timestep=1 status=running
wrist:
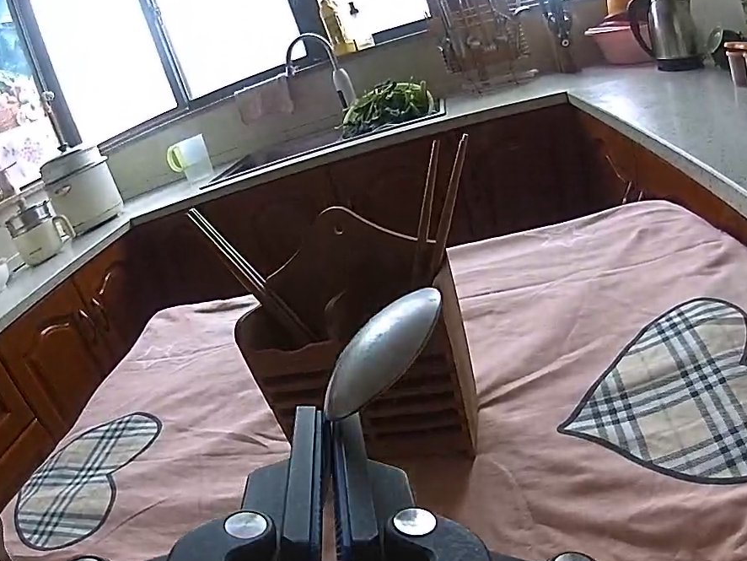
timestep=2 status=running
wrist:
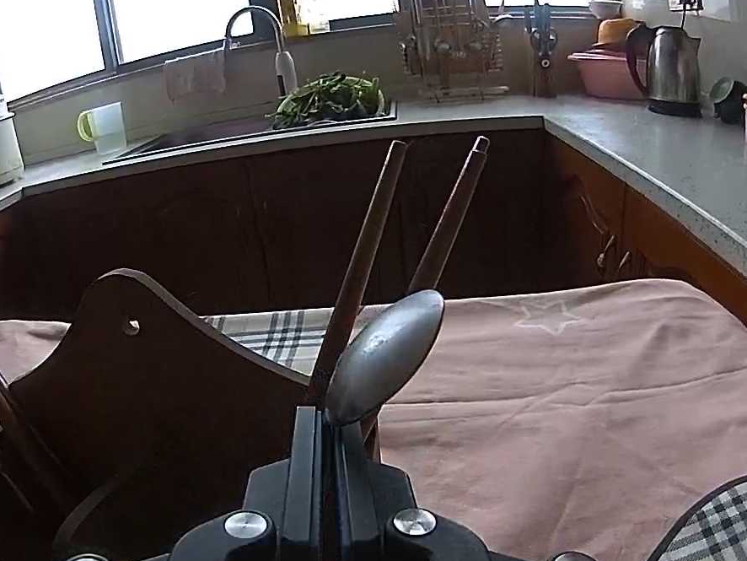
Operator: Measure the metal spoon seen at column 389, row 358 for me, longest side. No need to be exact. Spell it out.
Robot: four centimetres
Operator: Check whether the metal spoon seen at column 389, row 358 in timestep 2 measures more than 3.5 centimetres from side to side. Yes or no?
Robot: no
